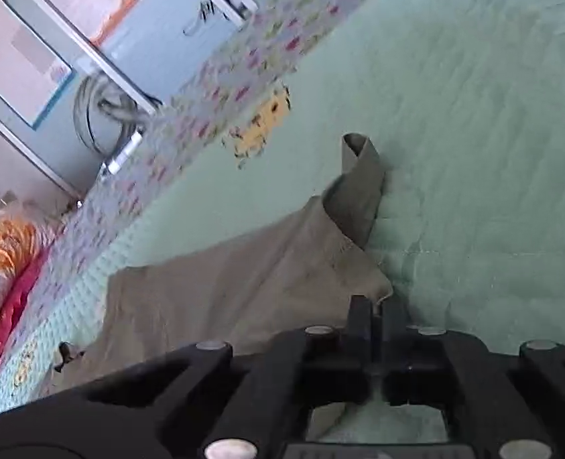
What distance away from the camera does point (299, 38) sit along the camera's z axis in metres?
0.597

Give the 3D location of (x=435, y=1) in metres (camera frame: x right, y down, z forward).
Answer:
(0.105, -0.164, 0.319)

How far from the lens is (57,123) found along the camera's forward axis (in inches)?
90.05

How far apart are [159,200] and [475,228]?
478 millimetres

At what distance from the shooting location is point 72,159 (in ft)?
7.879

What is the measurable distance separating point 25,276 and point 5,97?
1332mm

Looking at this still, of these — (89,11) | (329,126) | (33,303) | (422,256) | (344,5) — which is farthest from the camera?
(89,11)

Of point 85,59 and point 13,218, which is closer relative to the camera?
point 13,218

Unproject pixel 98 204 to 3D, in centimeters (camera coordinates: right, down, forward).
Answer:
(-42.3, -4.9, 108.8)

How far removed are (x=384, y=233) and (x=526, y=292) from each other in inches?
3.11

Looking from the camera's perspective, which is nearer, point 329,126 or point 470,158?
point 470,158

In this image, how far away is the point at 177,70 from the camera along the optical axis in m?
2.150

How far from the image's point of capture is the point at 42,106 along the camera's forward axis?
2.236 meters

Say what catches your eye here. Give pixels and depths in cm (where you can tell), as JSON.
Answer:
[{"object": "T-shirt", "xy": [259, 281]}, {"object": "sleeve", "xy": [363, 181], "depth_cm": 21.5}]

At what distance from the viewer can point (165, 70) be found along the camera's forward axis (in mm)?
2148

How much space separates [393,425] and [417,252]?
6.9 cm

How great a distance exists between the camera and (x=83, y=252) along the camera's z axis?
0.873 m

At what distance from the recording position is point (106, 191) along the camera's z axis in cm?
109.6
